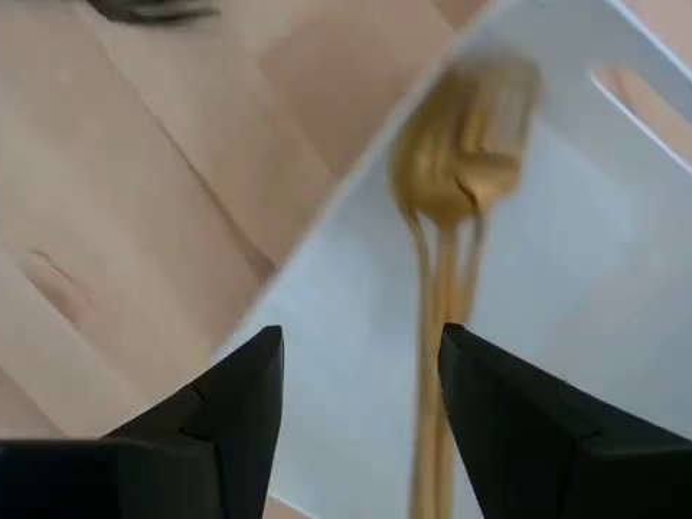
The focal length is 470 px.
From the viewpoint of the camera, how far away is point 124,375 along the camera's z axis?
0.731 ft

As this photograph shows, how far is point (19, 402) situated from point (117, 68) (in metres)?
0.17

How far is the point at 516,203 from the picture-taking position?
0.21 meters

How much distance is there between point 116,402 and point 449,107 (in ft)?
0.68

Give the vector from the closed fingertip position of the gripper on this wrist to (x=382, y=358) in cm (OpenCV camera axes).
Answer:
(1.3, 3.0, 12.2)

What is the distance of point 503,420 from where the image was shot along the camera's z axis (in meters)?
0.08

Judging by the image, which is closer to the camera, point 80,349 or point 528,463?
point 528,463

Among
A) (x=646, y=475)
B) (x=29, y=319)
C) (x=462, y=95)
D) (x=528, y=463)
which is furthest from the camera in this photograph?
(x=29, y=319)

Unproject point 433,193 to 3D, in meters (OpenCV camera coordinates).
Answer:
(0.032, -0.024, 0.177)

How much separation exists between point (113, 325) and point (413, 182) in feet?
0.50

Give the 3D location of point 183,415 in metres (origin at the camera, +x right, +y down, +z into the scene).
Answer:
(-0.022, 0.021, 0.062)

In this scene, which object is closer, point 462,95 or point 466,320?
point 462,95

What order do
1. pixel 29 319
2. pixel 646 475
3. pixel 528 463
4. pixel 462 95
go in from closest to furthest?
1. pixel 646 475
2. pixel 528 463
3. pixel 462 95
4. pixel 29 319

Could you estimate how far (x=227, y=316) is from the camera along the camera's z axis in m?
0.22

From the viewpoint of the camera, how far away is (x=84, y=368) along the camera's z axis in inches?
8.66

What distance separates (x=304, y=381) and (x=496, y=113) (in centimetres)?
14.9

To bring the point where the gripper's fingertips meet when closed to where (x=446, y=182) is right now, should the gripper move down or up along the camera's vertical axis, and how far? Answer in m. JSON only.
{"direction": "up", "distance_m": 0.047}

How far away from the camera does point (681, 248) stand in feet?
0.74

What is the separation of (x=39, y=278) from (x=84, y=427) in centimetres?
8.0

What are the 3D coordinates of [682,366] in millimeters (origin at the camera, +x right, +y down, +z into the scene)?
(172, 55, 246)

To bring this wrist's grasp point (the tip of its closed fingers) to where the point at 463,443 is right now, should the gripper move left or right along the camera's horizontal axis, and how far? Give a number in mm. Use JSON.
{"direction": "right", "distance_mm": 18}

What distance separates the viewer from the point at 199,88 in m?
0.19

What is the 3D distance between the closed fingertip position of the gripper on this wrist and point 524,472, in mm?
45

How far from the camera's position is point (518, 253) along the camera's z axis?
8.67 inches

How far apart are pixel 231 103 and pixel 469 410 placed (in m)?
0.15

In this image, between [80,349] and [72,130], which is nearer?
[72,130]

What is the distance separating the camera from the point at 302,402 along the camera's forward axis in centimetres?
23.5
